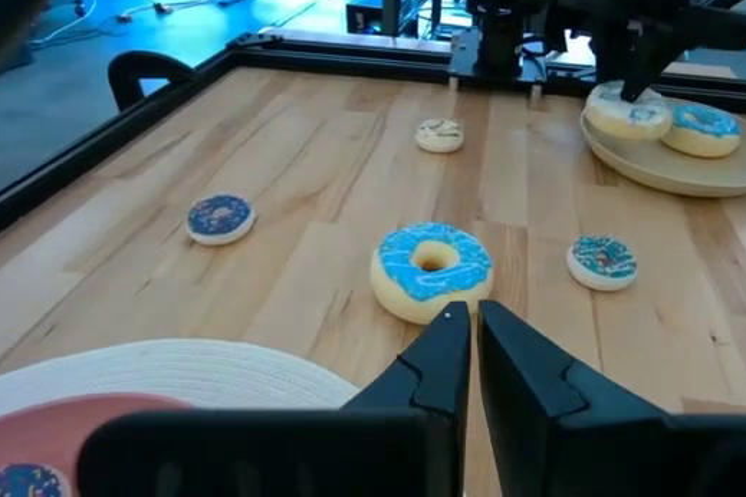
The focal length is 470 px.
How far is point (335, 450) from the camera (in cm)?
3.6
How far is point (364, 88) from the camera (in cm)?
60.6
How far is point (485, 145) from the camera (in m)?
0.495
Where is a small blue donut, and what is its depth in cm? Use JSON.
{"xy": [426, 283], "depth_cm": 29.1}
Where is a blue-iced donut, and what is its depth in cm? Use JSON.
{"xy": [705, 135], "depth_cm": 46.3}
